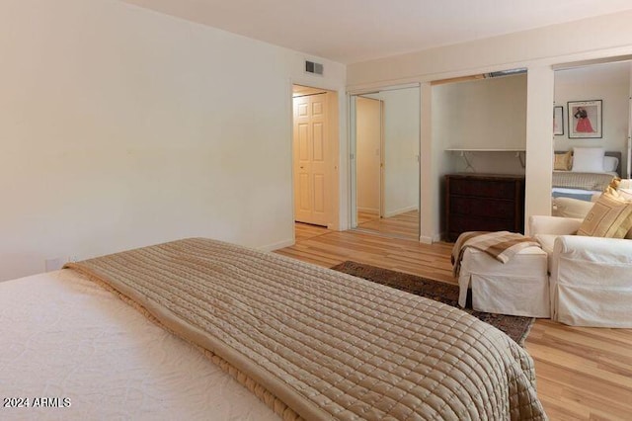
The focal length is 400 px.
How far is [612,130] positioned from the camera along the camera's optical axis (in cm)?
379

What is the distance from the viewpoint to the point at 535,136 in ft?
13.7

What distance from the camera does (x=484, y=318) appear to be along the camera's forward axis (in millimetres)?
2816

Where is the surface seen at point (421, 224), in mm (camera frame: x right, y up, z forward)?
(1366, -186, 5223)

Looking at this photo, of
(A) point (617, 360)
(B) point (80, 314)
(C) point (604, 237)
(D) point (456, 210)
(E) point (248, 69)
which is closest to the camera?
(B) point (80, 314)

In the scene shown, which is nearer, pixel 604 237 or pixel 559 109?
pixel 604 237

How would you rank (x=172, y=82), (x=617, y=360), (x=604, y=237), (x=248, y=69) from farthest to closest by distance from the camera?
(x=248, y=69) → (x=172, y=82) → (x=604, y=237) → (x=617, y=360)

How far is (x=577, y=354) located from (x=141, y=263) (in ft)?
8.02

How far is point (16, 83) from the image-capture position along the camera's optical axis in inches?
110

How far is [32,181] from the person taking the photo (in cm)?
289

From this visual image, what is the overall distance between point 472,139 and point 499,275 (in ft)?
9.75

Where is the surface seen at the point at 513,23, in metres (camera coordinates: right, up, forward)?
(1.93, 1.82, 3.91)

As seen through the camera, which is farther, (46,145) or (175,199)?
(175,199)

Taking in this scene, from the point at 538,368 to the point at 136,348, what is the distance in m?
2.09

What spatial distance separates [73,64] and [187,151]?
1134 millimetres

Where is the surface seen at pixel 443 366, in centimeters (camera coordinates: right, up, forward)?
(30, -37, 95)

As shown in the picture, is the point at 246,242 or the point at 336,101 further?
the point at 336,101

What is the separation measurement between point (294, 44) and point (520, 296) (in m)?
3.49

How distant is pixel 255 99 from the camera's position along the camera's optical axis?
4430 millimetres

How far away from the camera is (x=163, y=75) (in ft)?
11.8

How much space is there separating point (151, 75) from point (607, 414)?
3.84 metres

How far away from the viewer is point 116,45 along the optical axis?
3262 millimetres

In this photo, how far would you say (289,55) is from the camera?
15.7 ft
